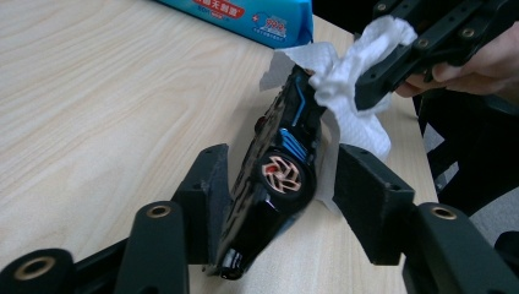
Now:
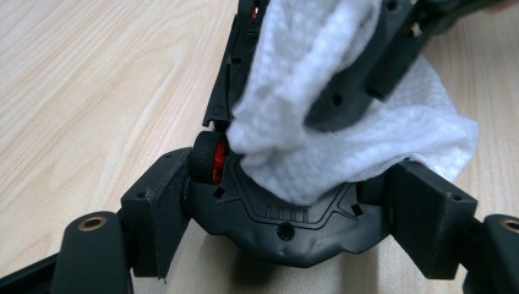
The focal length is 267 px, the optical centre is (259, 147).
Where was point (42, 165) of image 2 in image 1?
[60, 164]
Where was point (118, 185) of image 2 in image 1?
[134, 197]
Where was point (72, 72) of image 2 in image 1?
[95, 86]
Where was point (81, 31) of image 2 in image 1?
[105, 51]
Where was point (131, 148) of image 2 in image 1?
[148, 168]
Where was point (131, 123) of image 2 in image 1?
[149, 146]
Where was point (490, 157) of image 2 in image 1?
hidden
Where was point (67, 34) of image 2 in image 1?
[92, 50]
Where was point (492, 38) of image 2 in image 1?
[401, 153]
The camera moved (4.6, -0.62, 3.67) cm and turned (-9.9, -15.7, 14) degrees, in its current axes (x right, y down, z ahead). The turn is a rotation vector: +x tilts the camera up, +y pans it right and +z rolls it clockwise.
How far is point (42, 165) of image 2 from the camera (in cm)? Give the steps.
Match in image 1: (60, 164)
Lens distortion: small
Corrected for the turn = (60, 164) rotated by (9.9, 15.7, -14) degrees = (160, 151)
Parallax in x = 160 − 42 = 118 px
Pixels from centre = 160 − 259 = -99 px
Depth = (focal length × move right − pixels from centre × move ahead) / parallax = (267 × 4.6 − (-99) × 3.67) / 118 = (1228.2 − (-363.33)) / 118 = 1591.53 / 118 = 13.5 cm
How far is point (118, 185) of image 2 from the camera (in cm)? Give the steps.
Match in image 1: (134, 197)
Lens distortion: small
Corrected for the turn = (134, 197) rotated by (9.9, 15.7, -14) degrees = (225, 166)
Parallax in x = 225 − 118 = 107 px
Pixels from centre = 225 − 259 = -34 px
Depth = (focal length × move right − pixels from centre × move ahead) / parallax = (267 × 4.6 − (-34) × 3.67) / 107 = (1228.2 − (-124.78)) / 107 = 1352.98 / 107 = 12.6 cm
